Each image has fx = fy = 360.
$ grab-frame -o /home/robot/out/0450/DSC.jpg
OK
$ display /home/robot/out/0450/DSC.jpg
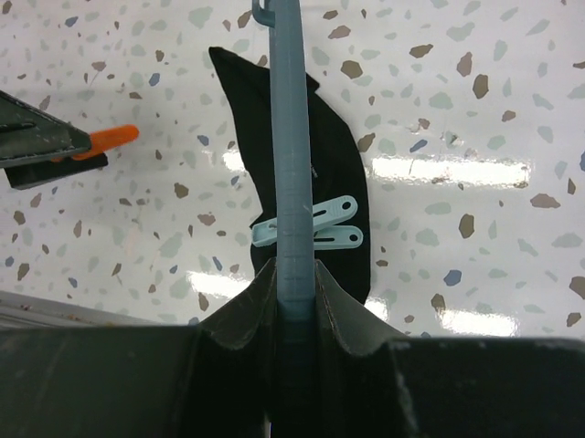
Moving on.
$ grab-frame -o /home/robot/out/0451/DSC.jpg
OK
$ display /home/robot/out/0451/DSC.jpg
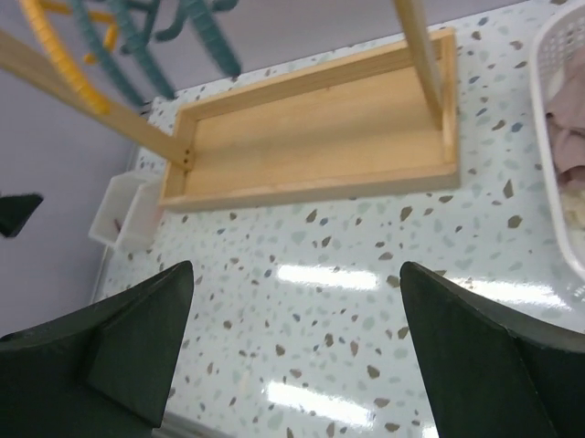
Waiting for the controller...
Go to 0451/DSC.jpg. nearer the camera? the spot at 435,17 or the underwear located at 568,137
The underwear located at 568,137.

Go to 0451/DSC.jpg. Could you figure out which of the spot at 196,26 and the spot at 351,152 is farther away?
The spot at 351,152.

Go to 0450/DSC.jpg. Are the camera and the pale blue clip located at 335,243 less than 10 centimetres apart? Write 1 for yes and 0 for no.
0

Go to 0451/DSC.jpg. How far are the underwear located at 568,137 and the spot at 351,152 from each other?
29.8 centimetres.

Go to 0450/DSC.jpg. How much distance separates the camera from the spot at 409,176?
31.8 centimetres.

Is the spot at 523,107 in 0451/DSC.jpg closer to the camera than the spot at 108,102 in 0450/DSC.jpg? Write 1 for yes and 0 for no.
0

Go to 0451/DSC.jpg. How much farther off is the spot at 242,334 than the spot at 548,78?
16.2 centimetres.

